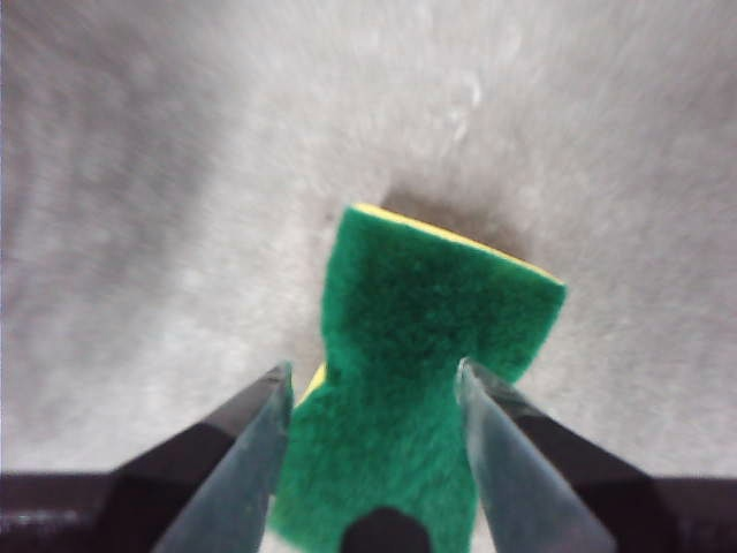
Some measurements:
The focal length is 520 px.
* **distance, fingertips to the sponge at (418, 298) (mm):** 26
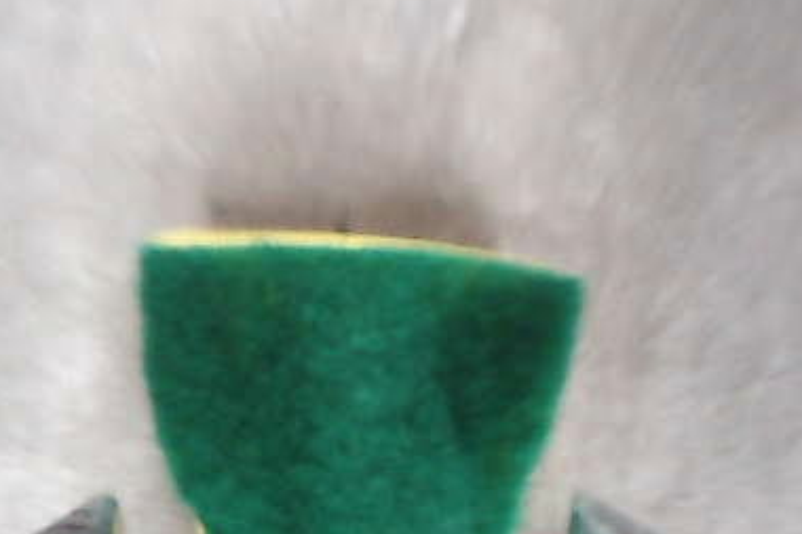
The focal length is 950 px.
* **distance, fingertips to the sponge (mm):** 18
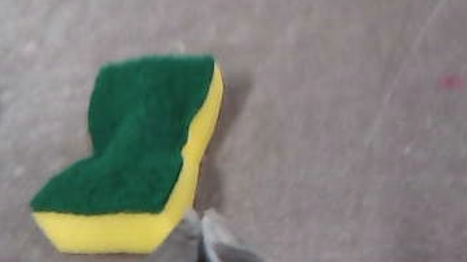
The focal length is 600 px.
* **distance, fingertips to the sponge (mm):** 118
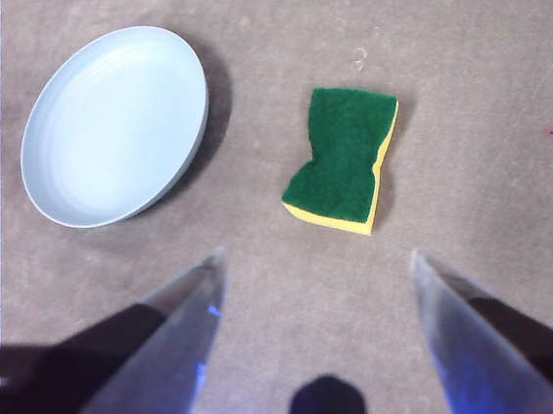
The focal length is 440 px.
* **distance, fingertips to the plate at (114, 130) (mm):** 359
